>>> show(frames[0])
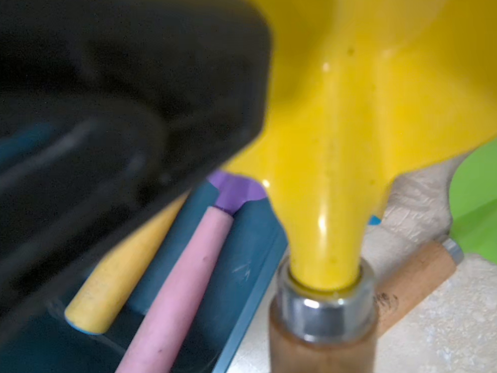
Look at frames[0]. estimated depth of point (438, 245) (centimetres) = 17.5
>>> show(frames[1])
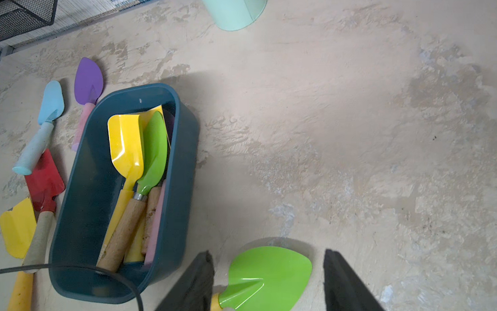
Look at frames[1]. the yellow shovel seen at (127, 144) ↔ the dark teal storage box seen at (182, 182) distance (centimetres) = 10.6
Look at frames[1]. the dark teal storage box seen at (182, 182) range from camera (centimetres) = 29.9
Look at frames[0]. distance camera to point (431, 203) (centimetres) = 19.6
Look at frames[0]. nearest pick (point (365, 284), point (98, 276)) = point (365, 284)
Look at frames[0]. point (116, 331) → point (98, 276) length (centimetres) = 4.6
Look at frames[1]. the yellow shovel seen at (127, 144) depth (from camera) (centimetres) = 33.5
